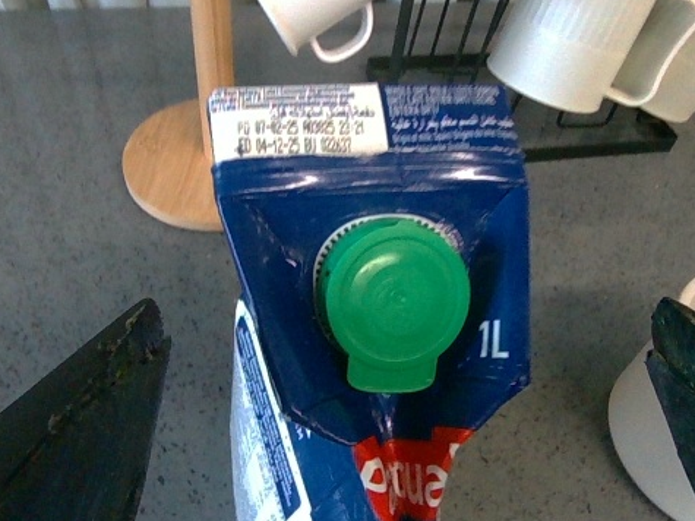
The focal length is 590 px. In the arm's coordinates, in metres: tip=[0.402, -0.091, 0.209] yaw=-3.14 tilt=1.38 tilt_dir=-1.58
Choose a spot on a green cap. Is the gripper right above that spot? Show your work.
Green cap: pixel (392, 299)
Spot straight below the gripper: (385, 349)
Gap right in the picture ≈ 0.001 m
Gap up in the picture ≈ 0.007 m
Picture right, in the arm's axes = (cos(yaw), sin(yaw)) = (cos(-3.14), sin(-3.14)) = (-1.000, -0.002)
Picture up, in the arm's axes = (-sin(yaw), cos(yaw)) = (0.002, -1.000)
Move = gap right × picture right + gap up × picture up = 0.001 × (-1.000, -0.002) + 0.007 × (0.002, -1.000) = (-0.001, -0.007) m
Target = tip + move = (0.402, -0.091) + (-0.001, -0.007) = (0.401, -0.098) m
Distance to move = √((-0.001)² + (-0.007)²) = 0.007 m
Lined up (within 0.02 m)? 0.007 < 0.02, so yes
